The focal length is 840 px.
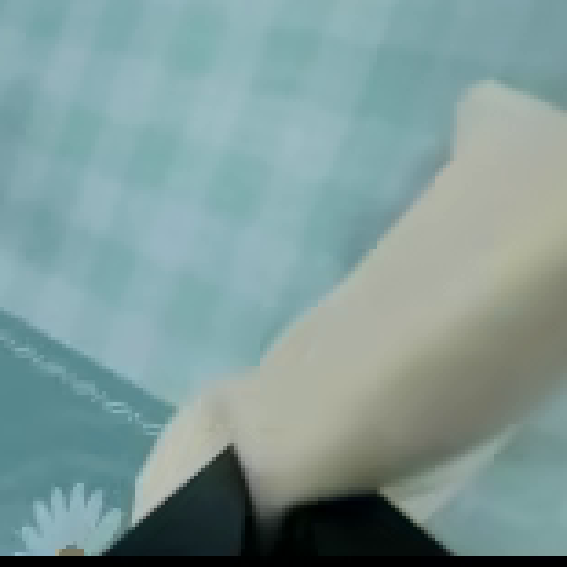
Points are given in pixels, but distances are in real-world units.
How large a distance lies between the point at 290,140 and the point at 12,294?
26.9 centimetres

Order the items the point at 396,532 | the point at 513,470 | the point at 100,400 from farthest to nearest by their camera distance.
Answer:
1. the point at 100,400
2. the point at 513,470
3. the point at 396,532

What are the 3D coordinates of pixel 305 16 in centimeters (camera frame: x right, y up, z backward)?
(1.3, 15.9, -50.0)

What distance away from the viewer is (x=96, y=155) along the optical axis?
1.974 feet

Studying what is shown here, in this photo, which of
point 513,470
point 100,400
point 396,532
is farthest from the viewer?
point 100,400

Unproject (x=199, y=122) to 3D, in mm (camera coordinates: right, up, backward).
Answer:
(-55, 105, -546)

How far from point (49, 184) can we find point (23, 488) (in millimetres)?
225

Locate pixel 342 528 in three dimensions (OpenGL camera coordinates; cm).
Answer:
(1.0, -4.2, -14.2)

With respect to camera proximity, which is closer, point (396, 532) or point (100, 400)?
point (396, 532)

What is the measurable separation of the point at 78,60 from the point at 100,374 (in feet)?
0.783

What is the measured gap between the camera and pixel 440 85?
1.455 feet

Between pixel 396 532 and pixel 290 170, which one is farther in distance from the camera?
pixel 290 170

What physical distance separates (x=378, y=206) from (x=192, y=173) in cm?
14.3

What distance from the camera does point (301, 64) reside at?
501 mm

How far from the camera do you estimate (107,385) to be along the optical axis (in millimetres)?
565

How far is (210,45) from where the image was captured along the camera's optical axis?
547 millimetres

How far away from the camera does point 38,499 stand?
1.931ft

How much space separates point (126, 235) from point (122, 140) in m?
0.069

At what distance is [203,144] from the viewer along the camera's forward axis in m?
0.542

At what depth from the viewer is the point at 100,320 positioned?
57.8 centimetres

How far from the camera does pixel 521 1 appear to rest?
41.8 cm

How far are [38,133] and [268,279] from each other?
259mm
